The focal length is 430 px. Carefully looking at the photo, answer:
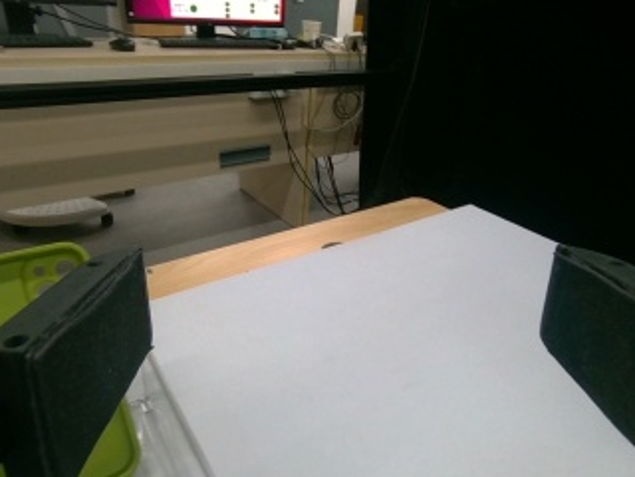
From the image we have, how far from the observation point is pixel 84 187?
52.56 inches

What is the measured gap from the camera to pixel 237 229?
74.20 inches

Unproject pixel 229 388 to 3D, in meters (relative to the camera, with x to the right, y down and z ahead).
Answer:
(-0.070, 0.119, 0.338)

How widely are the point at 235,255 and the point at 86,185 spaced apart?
1021 mm

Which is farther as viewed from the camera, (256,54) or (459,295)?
(256,54)

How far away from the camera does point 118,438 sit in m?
0.263

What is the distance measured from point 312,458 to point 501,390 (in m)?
0.170

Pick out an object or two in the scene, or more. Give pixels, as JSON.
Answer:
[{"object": "green phone case", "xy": [24, 299]}]

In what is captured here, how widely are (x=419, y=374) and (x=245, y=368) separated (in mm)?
147

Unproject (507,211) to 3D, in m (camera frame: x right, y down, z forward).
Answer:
(0.639, -0.091, 1.482)

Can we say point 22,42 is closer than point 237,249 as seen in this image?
No

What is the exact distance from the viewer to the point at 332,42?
178.8cm

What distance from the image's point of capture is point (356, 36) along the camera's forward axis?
172.0 centimetres

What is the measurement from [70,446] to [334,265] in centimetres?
45.1

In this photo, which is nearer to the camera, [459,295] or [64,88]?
[459,295]

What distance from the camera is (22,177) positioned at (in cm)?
121.3

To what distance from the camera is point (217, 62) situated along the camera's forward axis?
1366 millimetres

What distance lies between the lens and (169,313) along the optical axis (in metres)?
0.412
